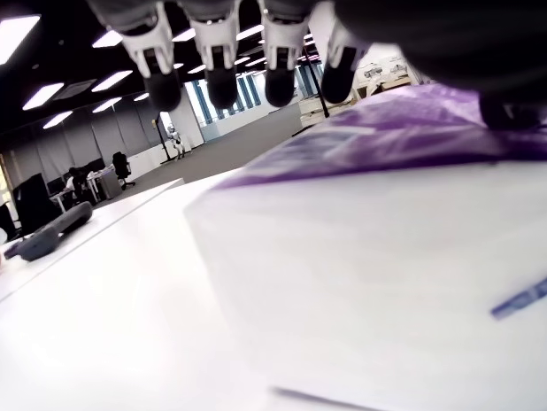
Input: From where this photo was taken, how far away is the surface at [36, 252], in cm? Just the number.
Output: 47.8
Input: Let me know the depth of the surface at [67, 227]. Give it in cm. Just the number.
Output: 58.6
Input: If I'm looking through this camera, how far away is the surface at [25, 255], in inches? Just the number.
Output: 18.8
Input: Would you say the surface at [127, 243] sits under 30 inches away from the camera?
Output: yes
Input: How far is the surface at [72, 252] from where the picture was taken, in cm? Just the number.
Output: 43.2
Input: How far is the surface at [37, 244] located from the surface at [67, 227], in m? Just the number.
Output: 0.111
